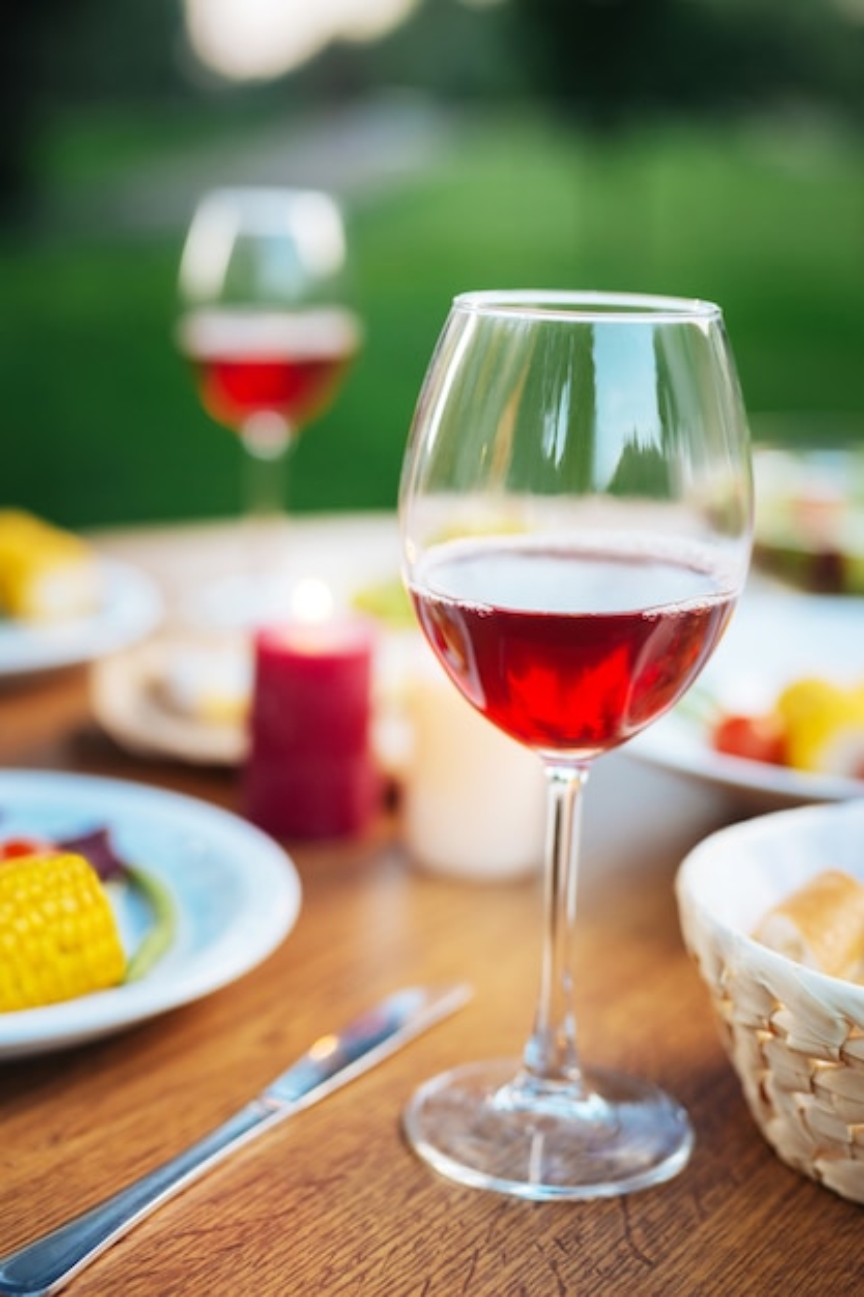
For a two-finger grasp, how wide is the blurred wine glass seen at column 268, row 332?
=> 8.8 cm
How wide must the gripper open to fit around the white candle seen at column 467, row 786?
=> 4.9 cm
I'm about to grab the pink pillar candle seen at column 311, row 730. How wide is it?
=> 4.1 cm
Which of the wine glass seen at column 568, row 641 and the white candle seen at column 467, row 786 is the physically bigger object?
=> The wine glass
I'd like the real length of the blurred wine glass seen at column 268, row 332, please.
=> 19.9 cm
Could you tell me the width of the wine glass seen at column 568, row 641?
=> 7.8 cm
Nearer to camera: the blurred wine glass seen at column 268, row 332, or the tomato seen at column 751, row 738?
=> The tomato
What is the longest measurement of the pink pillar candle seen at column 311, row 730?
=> 7.5 cm
